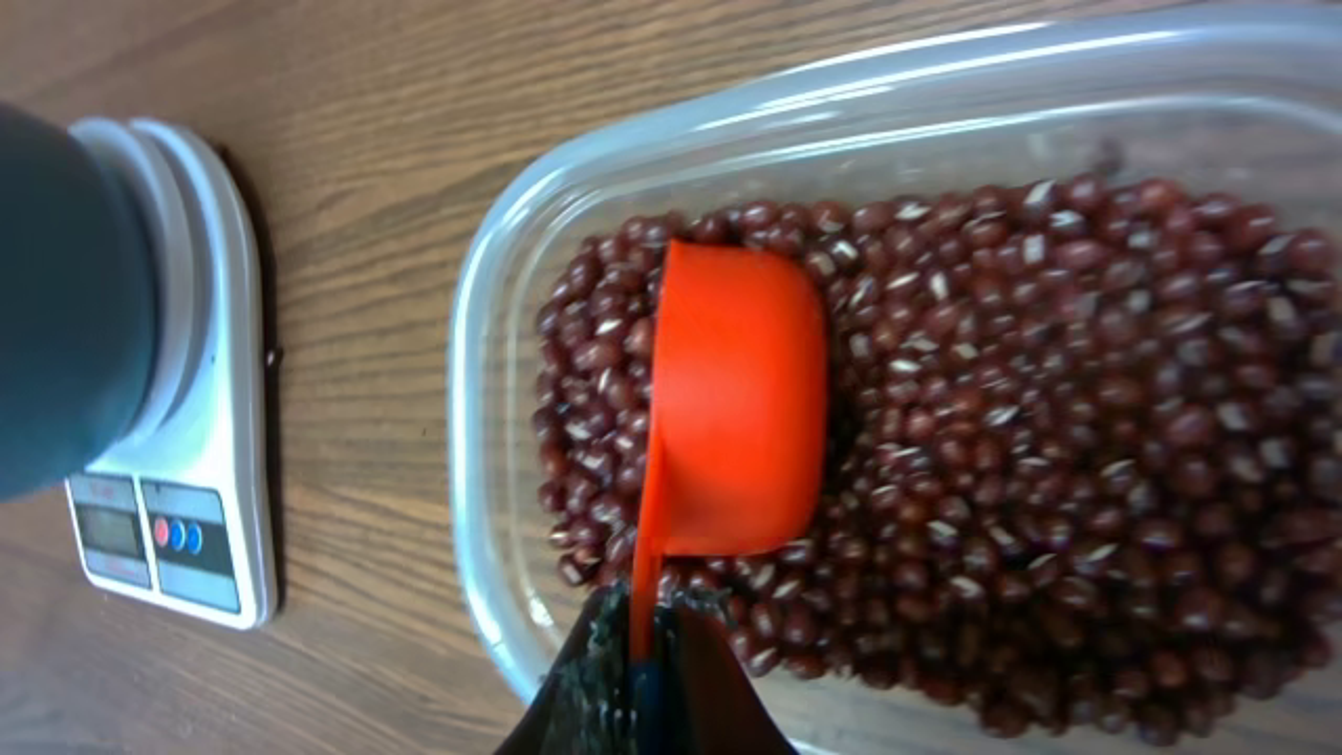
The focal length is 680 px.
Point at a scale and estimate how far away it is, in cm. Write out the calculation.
Location: (170, 510)
Endpoints: (149, 119), (175, 609)
Apparent size = sqrt((175 - 149)^2 + (609 - 119)^2) = 491 px
True size: about 22.0 cm
Distance = focal length * true size / apparent size = 680 * 22.0 / 491 = 30.5 cm
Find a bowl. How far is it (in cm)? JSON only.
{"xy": [971, 108], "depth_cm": 10.0}
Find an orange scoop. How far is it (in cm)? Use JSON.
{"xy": [739, 349], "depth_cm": 11.8}
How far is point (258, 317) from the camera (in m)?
0.29
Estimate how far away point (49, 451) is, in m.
0.24
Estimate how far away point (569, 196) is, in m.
0.13
